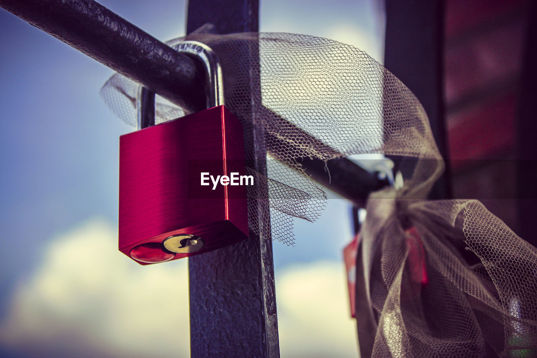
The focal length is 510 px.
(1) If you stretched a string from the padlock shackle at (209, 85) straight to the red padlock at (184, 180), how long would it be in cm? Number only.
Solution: 3.4
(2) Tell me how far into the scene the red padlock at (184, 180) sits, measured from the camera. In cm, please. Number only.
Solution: 15.0
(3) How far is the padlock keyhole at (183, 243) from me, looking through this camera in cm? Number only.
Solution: 15.3
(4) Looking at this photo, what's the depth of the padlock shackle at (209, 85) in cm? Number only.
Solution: 16.3
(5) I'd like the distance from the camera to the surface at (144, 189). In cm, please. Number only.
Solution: 15.5
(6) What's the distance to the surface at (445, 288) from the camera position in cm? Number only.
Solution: 20.1
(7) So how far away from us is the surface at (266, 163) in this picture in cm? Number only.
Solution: 16.5
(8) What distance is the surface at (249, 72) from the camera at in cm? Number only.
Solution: 17.0
